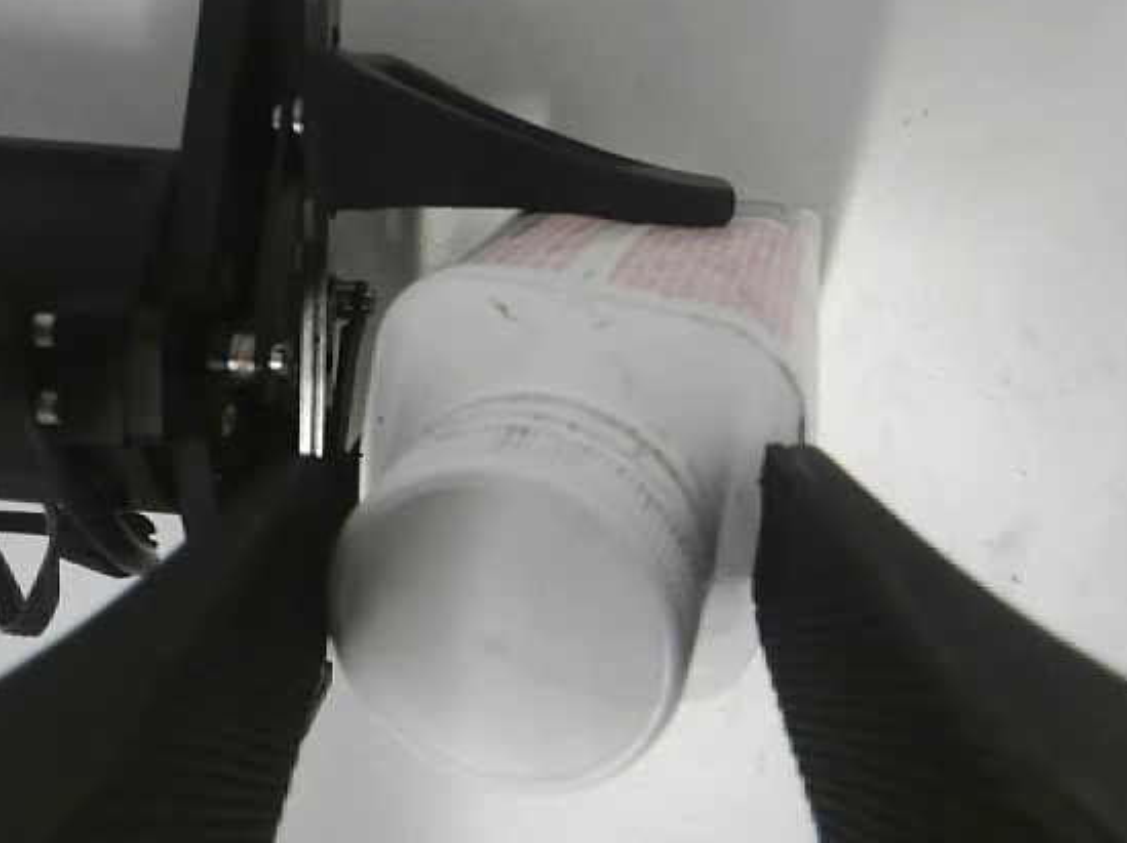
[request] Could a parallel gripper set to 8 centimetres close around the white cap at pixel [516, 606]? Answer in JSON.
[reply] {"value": true}
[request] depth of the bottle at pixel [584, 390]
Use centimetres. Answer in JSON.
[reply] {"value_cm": 10.8}
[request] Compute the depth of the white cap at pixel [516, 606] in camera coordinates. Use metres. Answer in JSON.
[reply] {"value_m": 0.095}
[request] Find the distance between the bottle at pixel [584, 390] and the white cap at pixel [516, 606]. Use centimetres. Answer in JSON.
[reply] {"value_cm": 2.4}
